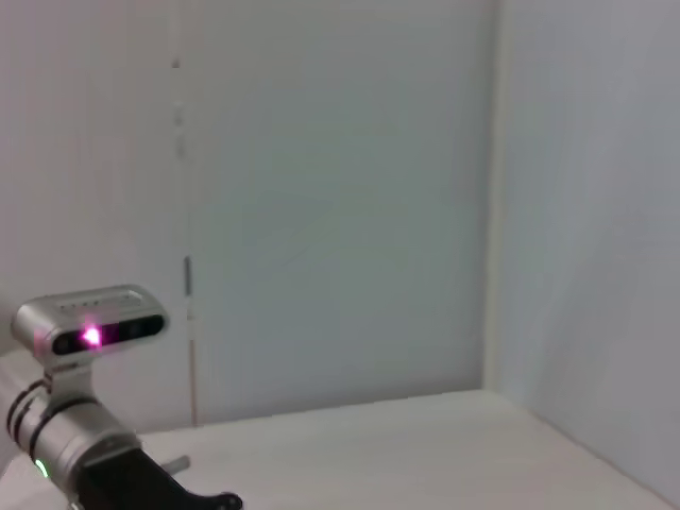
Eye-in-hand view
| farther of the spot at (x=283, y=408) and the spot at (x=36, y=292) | the spot at (x=283, y=408) |
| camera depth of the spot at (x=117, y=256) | 0.73 m |
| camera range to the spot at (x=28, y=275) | 0.71 m |
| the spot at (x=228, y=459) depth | 0.71 m |
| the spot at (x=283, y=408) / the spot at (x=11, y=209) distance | 0.40 m |
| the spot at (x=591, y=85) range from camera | 0.70 m |
